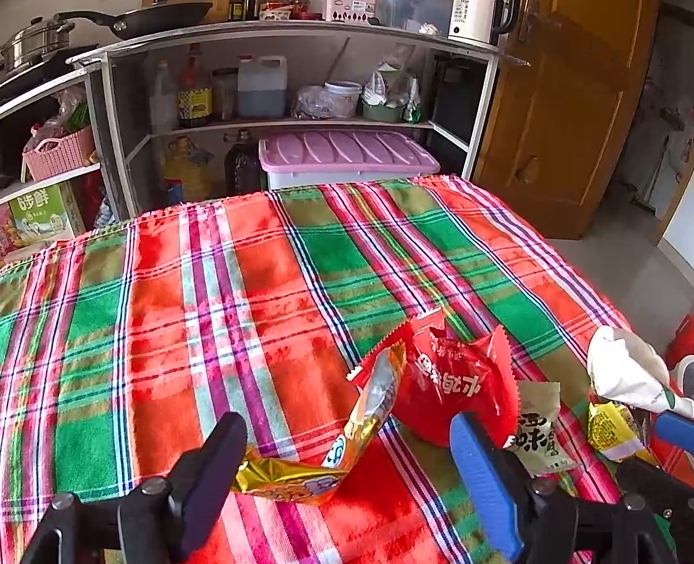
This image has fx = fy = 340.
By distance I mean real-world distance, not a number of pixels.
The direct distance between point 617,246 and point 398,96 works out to 1543 mm.
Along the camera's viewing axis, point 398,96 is 1048 mm out.
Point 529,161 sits 1117 mm from the camera.
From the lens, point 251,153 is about 1098 mm away.
